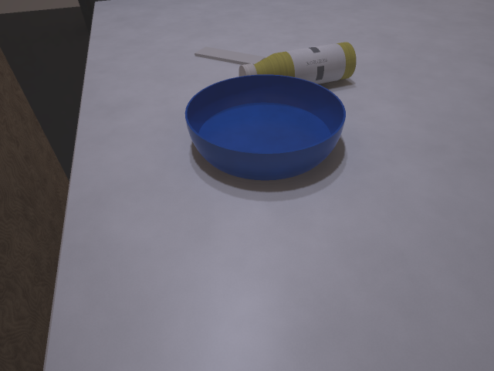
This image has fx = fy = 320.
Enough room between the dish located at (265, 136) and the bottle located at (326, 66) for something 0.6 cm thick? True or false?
true
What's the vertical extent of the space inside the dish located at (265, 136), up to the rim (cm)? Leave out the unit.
3.0
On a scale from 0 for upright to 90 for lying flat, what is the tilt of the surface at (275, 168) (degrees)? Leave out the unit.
12
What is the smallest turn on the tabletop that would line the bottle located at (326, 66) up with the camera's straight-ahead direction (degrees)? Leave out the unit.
71
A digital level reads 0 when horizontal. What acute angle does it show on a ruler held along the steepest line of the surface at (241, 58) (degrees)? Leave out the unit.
2
